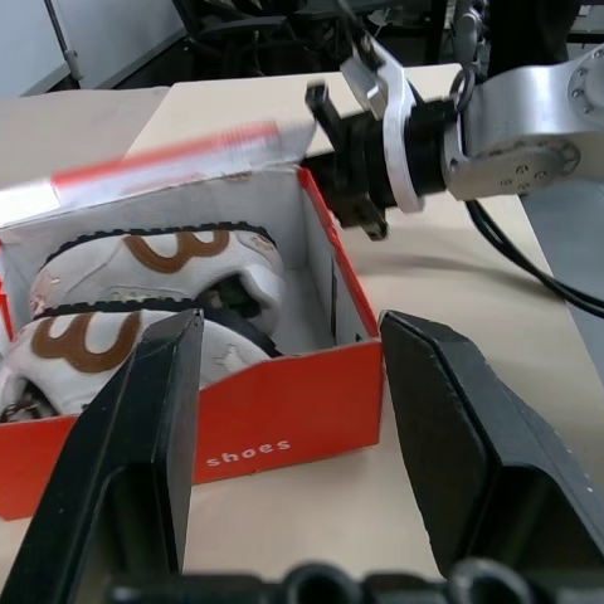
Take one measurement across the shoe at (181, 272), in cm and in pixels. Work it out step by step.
True size ≈ 13.7 cm
Opposite edges: (45, 263), (281, 280)
Size in pixels = sqrt((281 - 45)^2 + (280 - 263)^2) = 237 px
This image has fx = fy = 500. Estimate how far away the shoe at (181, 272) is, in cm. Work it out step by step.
Depth = focal length * true size / size in pixels = 500 * 13.7 / 237 = 28.9 cm
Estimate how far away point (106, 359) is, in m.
0.23
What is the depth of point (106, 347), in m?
0.23
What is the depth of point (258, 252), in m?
0.29
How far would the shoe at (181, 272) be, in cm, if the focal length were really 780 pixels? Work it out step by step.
Depth = focal length * true size / size in pixels = 780 * 13.7 / 237 = 45.1 cm
